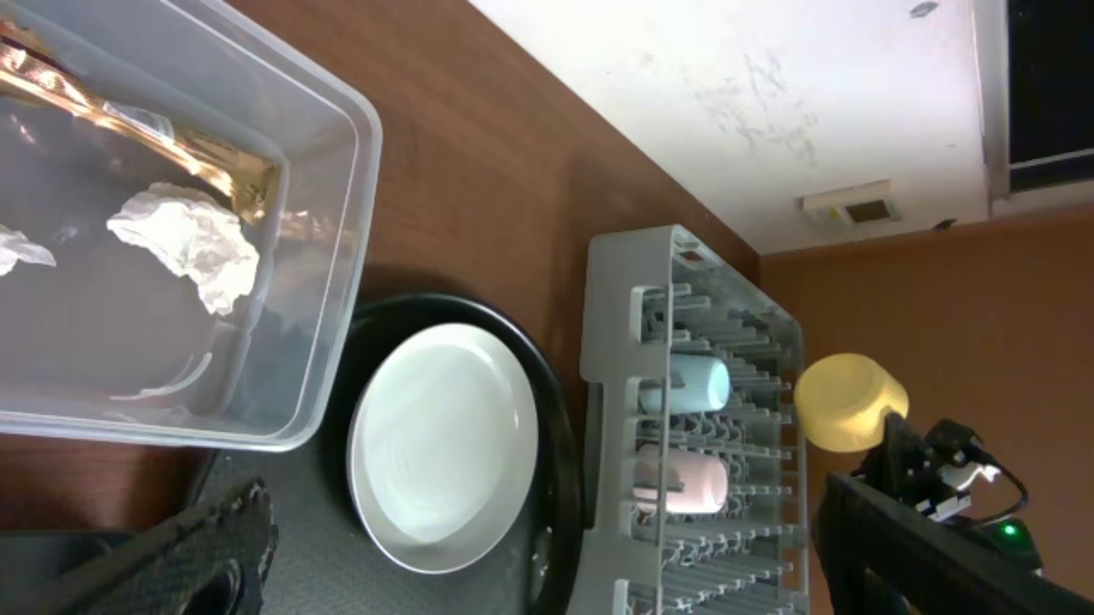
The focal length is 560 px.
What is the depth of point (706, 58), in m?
0.581
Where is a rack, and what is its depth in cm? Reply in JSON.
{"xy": [720, 562], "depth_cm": 70.7}
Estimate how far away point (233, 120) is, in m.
0.313
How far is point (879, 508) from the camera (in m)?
0.079
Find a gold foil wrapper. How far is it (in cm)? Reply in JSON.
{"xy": [236, 171], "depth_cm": 31.0}
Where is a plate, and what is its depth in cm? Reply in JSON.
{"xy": [441, 429], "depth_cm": 44.5}
